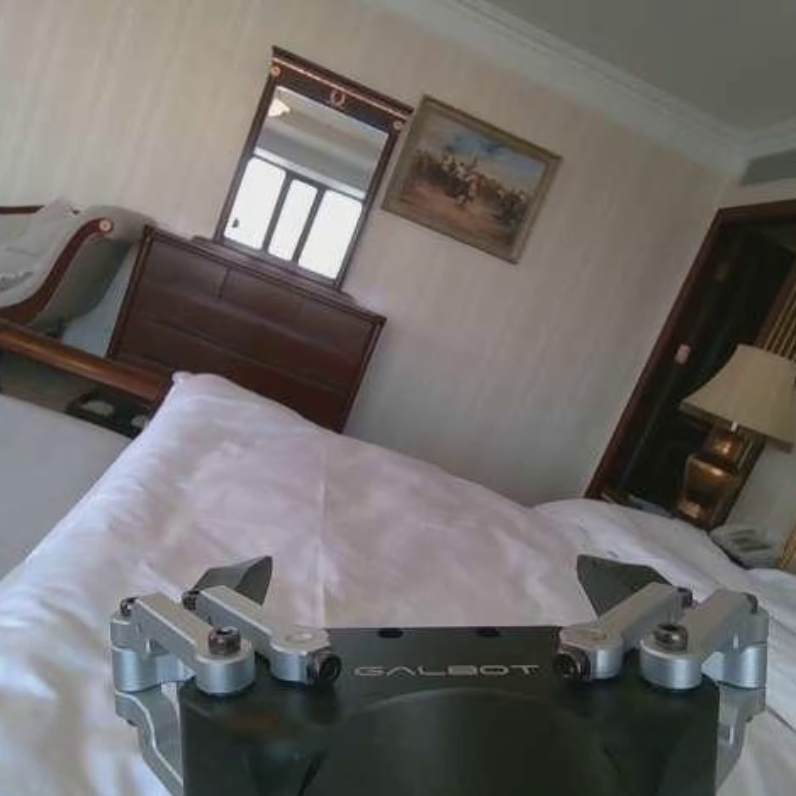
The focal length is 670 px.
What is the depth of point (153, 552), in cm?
77.8
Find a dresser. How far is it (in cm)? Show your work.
Pixel: (207, 309)
Opposite edges: (129, 289), (366, 366)
Span in pixels = √((366 − 129)² + (366 − 289)²) = 249 px
Actual span ≈ 111.0 cm
Distance = focal length × actual span / span in pixels = 670 × 111.0 / 249 = 298.7 cm
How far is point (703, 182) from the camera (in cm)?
361.0
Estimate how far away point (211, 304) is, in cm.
300.4
